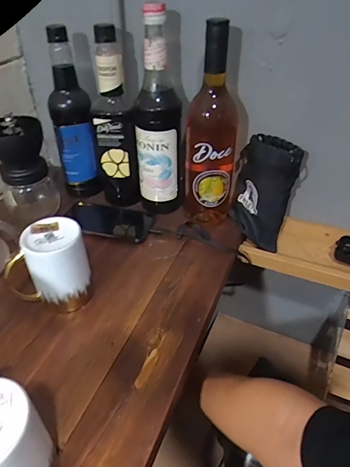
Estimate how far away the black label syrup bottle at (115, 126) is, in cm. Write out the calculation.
Opposite edges: (99, 23), (123, 206)
Physical span ~ 29.8 cm
Span in the image = sqrt((123 - 99)**2 + (206 - 23)**2) = 185 px
Focal length ~ 350 px
Distance from the camera = focal length * physical span / span in the image = 350 * 29.8 / 185 = 56.4 cm
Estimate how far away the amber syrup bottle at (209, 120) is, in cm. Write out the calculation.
Opposite edges: (222, 18), (203, 222)
Physical span ~ 30.7 cm
Span in the image = sqrt((222 - 203)**2 + (222 - 18)**2) = 205 px
Distance from the camera = focal length * physical span / span in the image = 350 * 30.7 / 205 = 52.4 cm
